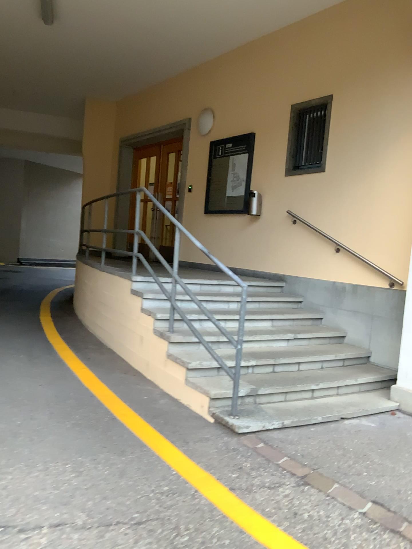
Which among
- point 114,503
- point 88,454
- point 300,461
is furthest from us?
point 300,461

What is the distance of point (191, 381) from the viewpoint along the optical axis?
145 inches

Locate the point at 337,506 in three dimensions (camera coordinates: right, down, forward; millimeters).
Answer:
(716, 1293, 2482)

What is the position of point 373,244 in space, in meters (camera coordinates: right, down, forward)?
(1.72, -0.25, 4.66)

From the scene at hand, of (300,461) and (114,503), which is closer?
(114,503)

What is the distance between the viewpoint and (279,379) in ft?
13.1

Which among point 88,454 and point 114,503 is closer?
point 114,503

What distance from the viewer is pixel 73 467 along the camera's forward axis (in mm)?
2580

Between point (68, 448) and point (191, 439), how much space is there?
2.63 ft

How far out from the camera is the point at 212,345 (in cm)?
403

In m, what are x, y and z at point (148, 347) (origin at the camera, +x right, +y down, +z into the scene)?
(-0.53, 0.73, 4.21)

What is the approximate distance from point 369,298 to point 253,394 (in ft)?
6.10

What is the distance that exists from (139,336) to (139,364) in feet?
0.85

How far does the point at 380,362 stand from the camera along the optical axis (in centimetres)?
466

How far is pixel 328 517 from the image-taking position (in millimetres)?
2395

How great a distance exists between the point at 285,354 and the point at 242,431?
1.36m

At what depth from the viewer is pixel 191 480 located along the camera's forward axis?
102 inches

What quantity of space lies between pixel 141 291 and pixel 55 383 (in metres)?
1.35

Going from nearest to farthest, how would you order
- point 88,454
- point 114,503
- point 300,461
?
point 114,503 → point 88,454 → point 300,461

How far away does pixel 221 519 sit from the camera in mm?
2293

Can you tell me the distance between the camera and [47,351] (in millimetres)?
4703

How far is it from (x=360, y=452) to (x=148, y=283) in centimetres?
266
